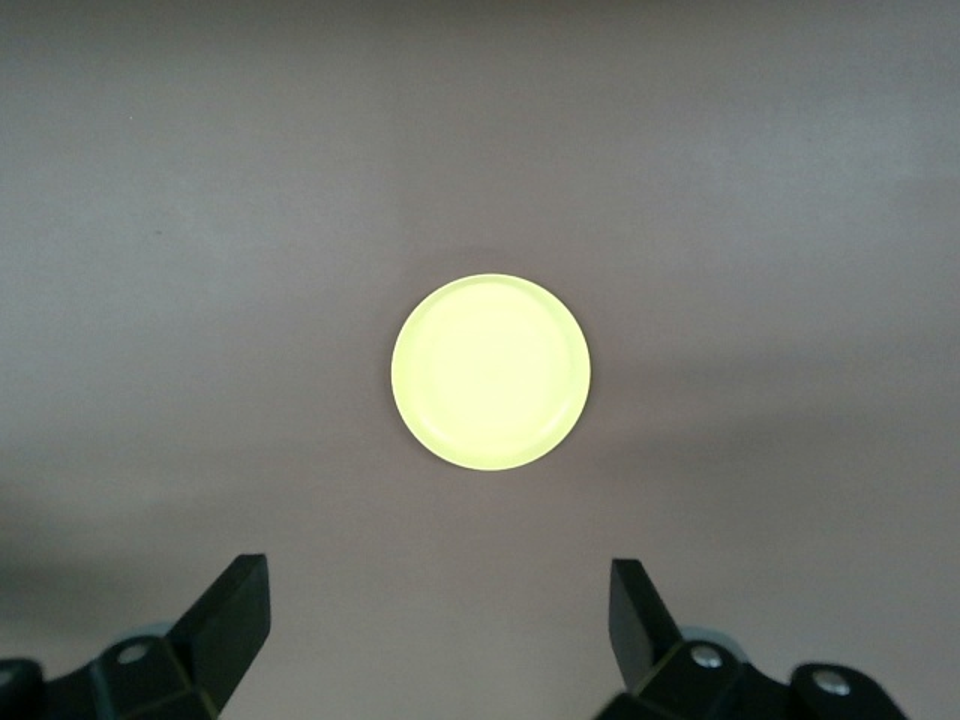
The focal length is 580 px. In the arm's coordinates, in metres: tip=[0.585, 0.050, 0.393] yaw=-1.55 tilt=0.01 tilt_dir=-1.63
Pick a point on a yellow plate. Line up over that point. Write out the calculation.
Yellow plate: pixel (491, 369)
Spot straight below the gripper: (463, 377)
Gap right in the picture ≈ 0.026 m
Gap up in the picture ≈ 0.007 m
Picture right, in the arm's axes = (cos(yaw), sin(yaw)) = (cos(-1.55), sin(-1.55)) = (0.021, -1.000)
Picture up, in the arm's axes = (-sin(yaw), cos(yaw)) = (1.000, 0.021)
Move = gap right * picture right + gap up * picture up = 0.026 * (0.021, -1.000) + 0.007 * (1.000, 0.021) = (0.008, -0.026) m
Target = tip + move = (0.585, 0.050) + (0.008, -0.026) = (0.593, 0.024) m
Distance to move = sqrt(0.008^2 + (-0.026)^2) = 0.027 m
Lined up already (within 0.02 m)? 0.027 >= 0.02, so no
